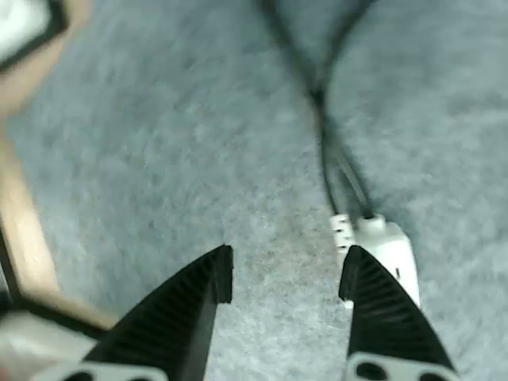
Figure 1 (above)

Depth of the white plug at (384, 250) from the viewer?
6.5in
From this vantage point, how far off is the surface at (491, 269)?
7.5in
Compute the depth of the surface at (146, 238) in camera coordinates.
6.8in
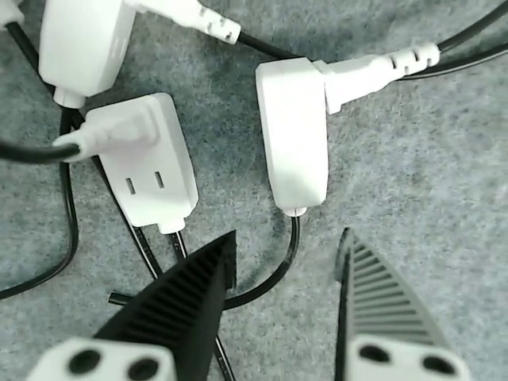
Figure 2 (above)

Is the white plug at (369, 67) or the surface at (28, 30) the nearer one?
the white plug at (369, 67)
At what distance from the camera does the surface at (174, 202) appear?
5.6in
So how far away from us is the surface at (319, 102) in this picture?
4.4in
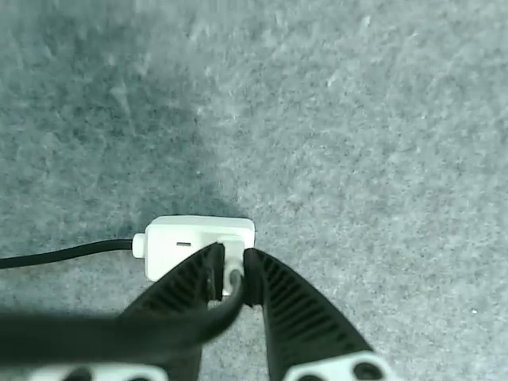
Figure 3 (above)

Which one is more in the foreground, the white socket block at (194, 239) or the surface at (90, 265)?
the white socket block at (194, 239)
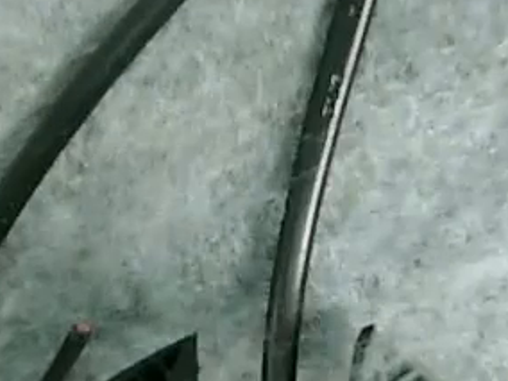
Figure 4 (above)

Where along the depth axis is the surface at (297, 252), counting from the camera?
4.8in
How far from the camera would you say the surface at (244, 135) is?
4.8in
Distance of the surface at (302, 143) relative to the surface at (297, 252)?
0.6in
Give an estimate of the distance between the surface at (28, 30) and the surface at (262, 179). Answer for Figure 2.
4.3in
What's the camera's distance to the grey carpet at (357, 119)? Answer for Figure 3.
6.6in
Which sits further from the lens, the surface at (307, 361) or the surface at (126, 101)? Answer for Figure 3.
the surface at (126, 101)
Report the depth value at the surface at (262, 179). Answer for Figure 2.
6.1in
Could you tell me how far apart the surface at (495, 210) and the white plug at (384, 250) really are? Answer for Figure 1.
2.5in
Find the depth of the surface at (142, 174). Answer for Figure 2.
5.3in
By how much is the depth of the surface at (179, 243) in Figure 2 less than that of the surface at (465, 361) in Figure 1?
2.2in
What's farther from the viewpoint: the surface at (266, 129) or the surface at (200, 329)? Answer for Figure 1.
the surface at (266, 129)
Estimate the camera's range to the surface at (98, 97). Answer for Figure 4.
4.8in
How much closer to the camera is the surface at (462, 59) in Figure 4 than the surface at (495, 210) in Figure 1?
2.4in
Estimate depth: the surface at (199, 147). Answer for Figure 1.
6.3in
